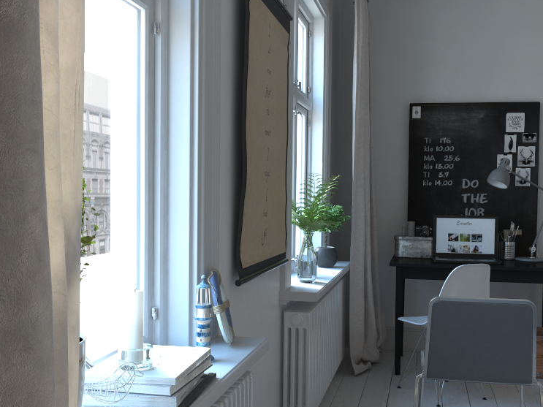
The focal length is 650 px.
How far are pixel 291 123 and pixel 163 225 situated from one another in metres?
1.40

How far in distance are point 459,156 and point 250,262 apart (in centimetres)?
290

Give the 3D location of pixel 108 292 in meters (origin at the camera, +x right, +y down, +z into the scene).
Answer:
(-0.41, 0.23, 1.67)

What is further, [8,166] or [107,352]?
[107,352]

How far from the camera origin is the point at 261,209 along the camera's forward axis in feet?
8.35

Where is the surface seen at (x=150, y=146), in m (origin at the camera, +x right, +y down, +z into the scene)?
(-0.34, -0.16, 1.85)

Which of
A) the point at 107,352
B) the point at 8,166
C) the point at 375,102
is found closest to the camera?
the point at 8,166

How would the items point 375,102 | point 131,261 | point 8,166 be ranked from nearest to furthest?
point 8,166, point 131,261, point 375,102

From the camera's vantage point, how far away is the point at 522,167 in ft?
15.5

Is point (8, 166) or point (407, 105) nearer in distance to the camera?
point (8, 166)

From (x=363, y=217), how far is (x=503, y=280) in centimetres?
99

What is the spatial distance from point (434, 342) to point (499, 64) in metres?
2.89

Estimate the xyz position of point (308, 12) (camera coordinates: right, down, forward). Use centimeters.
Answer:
(23, -118, 404)

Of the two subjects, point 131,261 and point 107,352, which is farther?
point 131,261

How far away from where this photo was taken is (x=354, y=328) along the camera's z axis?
169 inches

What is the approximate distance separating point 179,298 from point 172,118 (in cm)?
52

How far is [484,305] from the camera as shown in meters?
2.56

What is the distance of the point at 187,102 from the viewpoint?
1.88 metres

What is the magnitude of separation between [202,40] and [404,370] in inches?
109

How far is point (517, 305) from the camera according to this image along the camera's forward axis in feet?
8.28

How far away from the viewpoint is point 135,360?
1.38 meters

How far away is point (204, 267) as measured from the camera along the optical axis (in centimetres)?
193

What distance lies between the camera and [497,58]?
15.8 feet
